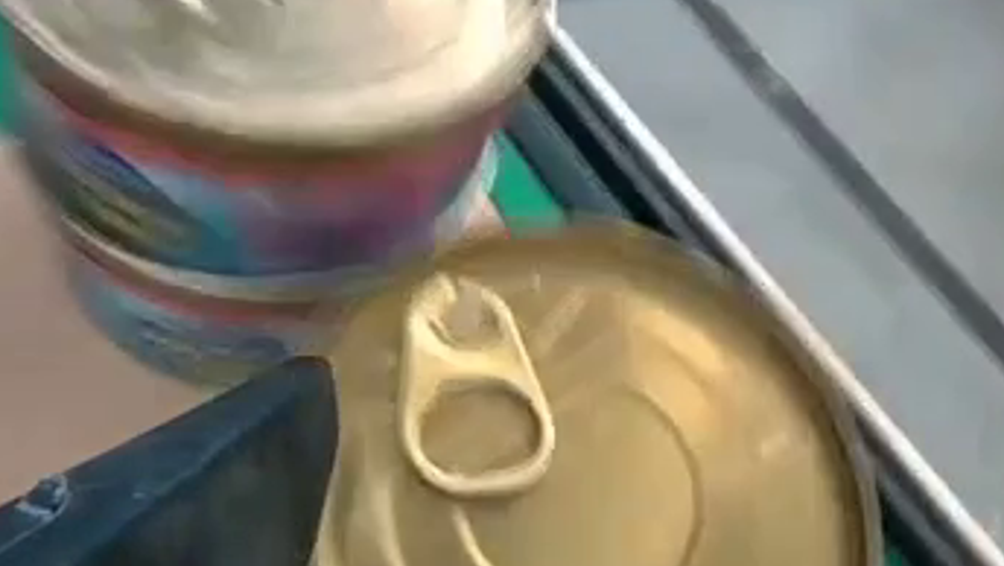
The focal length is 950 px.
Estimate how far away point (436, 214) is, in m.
0.157
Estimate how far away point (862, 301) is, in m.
1.661
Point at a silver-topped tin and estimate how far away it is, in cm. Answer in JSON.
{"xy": [249, 4], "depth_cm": 14.4}
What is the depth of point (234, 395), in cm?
9.3
